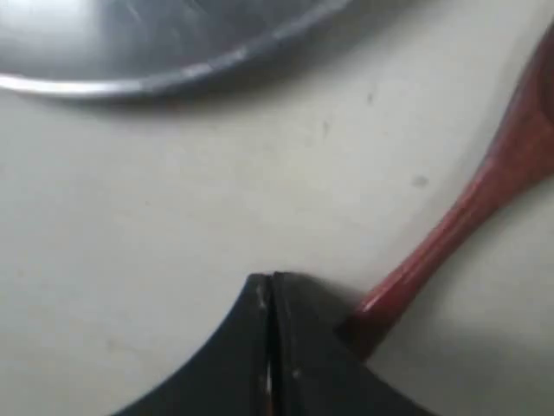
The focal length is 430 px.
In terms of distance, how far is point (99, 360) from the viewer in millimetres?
130

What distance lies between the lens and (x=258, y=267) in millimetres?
125

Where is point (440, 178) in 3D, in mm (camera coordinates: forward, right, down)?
(120, 46, -3)

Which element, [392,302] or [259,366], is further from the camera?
[392,302]

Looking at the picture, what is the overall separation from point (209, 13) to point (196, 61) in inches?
0.52

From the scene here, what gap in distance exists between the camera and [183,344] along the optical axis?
0.129m

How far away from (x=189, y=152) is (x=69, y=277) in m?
0.051

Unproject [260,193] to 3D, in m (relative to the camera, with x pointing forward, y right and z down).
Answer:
(0.122, -0.004, 0.001)

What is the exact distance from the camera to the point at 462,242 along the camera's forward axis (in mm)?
117

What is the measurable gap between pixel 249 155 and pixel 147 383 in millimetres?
76

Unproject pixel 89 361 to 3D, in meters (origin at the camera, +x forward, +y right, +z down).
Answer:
(0.130, -0.056, 0.052)

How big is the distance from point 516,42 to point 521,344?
87mm

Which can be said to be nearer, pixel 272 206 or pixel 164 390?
pixel 164 390

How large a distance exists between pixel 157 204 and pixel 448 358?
9.8 cm

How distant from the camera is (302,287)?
126 millimetres

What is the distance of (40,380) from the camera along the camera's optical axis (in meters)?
0.131

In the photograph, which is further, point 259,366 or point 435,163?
point 435,163

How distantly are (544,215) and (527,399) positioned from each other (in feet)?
0.189

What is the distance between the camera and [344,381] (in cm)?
6.8

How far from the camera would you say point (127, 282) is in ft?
0.413

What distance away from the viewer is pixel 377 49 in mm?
115
